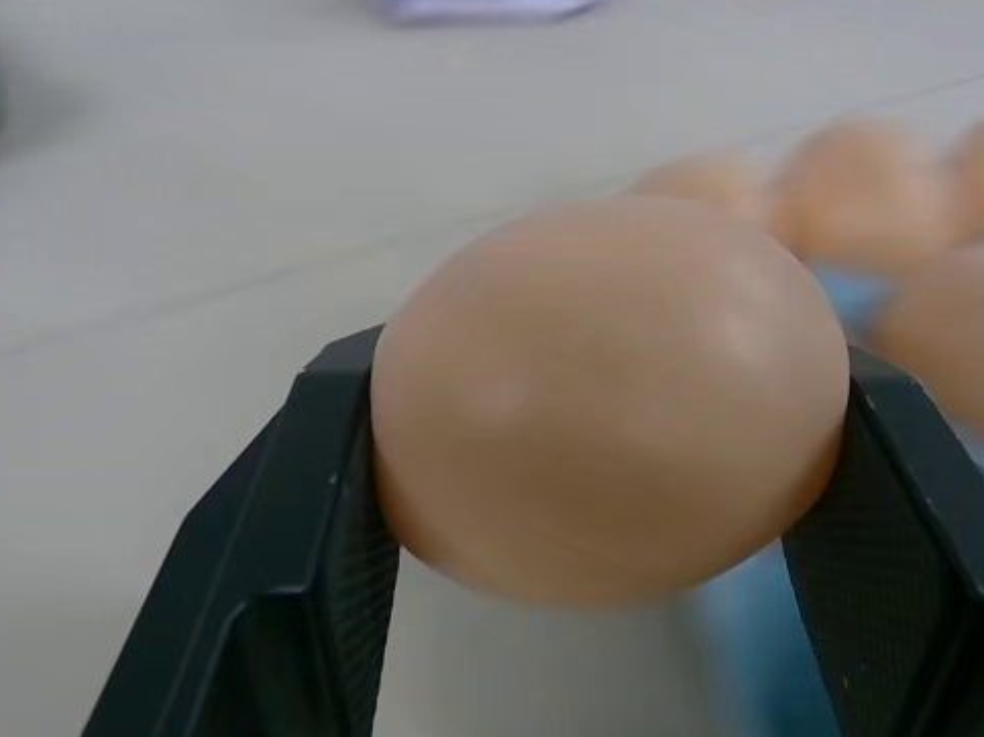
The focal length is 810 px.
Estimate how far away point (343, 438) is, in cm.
6.8
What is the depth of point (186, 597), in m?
0.061
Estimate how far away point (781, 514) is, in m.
0.072
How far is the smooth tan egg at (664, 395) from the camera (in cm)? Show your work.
True span ~ 4.3 cm
Opposite edges: (373, 423), (845, 378)
Span in pixels = sqrt((845 - 373)**2 + (423 - 378)**2) = 474 px
Distance from the camera = focal length * true span / span in pixels = 810 * 4.3 / 474 = 7.3 cm
